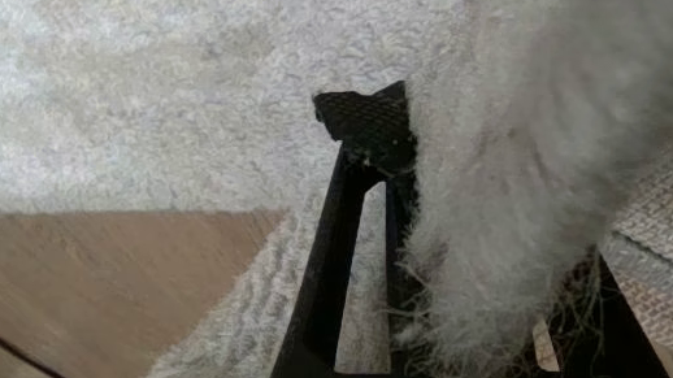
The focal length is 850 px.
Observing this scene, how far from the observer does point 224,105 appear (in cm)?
40.0

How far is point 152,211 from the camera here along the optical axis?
508mm

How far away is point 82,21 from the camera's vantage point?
1.271ft

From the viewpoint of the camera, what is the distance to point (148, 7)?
36.3cm

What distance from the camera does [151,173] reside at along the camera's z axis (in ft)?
1.55

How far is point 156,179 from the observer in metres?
0.48

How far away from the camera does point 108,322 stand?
701mm

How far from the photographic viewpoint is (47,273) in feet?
2.21

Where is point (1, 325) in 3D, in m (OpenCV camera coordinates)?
(-0.312, 0.127, 0.809)

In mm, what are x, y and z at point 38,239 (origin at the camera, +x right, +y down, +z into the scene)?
(-219, 37, 633)

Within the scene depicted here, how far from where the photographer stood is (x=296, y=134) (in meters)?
0.40
